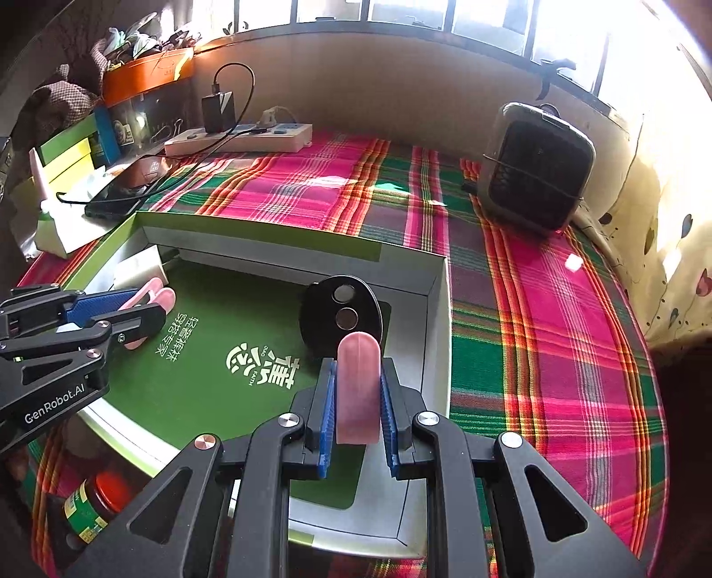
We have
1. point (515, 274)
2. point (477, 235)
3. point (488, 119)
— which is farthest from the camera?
point (488, 119)

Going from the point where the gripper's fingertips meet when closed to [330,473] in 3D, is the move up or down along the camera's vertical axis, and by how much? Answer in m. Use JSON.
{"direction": "down", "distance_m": 0.040}

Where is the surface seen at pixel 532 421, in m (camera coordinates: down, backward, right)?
(0.070, -0.120, 0.102)

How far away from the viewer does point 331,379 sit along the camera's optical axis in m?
0.102

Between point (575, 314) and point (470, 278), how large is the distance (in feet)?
0.360

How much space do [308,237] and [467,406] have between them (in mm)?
130

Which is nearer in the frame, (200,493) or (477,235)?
(200,493)

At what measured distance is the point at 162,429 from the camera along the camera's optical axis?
10.1 cm

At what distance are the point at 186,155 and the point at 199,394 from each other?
393 millimetres

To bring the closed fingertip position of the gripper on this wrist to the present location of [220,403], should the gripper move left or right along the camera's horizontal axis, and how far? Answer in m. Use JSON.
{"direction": "left", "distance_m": 0.067}

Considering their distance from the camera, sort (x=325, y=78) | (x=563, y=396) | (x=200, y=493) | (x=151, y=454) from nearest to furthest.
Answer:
1. (x=200, y=493)
2. (x=151, y=454)
3. (x=563, y=396)
4. (x=325, y=78)

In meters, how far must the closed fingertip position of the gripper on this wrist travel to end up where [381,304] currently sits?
0.050

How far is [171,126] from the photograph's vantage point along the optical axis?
41.8cm

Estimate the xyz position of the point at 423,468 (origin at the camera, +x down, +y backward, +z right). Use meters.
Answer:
(0.047, -0.063, 0.019)

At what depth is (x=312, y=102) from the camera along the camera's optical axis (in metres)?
0.402

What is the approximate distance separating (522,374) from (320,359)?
0.123 meters

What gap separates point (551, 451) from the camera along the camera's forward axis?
0.107m

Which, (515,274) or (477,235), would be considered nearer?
(515,274)

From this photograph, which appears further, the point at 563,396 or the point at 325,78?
the point at 325,78

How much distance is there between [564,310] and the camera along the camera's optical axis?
0.182 meters

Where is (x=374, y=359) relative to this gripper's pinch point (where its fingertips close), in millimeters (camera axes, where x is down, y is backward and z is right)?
(-12, 21, 7)

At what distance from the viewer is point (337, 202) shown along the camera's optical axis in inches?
9.51

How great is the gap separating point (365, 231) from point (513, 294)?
0.128 metres

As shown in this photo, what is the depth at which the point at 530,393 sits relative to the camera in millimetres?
134

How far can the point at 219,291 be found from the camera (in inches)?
6.34

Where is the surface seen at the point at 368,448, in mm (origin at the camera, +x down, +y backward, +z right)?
(68, -111, 6)

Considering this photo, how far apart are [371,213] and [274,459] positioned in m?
0.214
